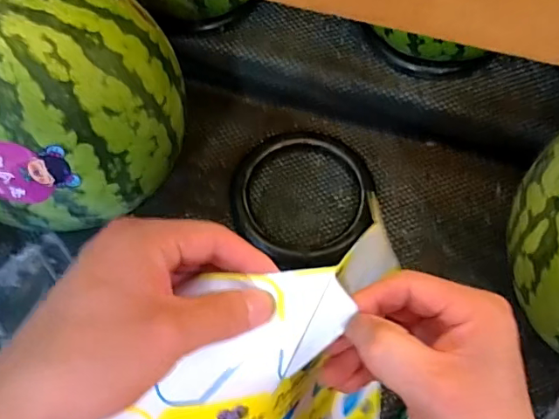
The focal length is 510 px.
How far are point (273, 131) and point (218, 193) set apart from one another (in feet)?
0.319

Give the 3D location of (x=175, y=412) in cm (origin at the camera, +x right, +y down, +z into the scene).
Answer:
(-5.0, 9.9, 25.1)

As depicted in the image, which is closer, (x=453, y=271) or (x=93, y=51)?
(x=93, y=51)

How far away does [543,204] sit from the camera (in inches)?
14.58

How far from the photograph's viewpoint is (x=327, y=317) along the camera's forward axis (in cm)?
26.4

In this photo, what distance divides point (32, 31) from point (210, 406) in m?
0.264

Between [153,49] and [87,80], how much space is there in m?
0.068

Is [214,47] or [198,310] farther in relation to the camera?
[214,47]

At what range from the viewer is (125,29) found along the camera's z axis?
0.383m

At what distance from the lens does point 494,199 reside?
0.548 metres

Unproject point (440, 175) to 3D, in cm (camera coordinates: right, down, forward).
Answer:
(17.9, -3.7, 56.8)

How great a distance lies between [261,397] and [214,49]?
1.285 feet

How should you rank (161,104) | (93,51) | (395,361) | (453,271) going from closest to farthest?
1. (395,361)
2. (93,51)
3. (161,104)
4. (453,271)

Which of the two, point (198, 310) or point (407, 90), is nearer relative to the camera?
point (198, 310)

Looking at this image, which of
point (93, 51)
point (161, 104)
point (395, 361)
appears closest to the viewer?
point (395, 361)

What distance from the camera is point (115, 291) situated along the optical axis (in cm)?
20.8

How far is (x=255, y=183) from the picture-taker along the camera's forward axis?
1.849 feet

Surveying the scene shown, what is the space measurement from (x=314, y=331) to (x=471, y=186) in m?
0.364

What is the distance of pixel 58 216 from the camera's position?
41.8 centimetres

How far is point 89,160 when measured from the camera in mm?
380

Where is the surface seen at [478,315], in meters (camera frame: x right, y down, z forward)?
(0.094, 0.050, 0.242)

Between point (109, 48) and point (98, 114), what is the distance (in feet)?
0.159

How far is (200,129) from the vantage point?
58.4cm
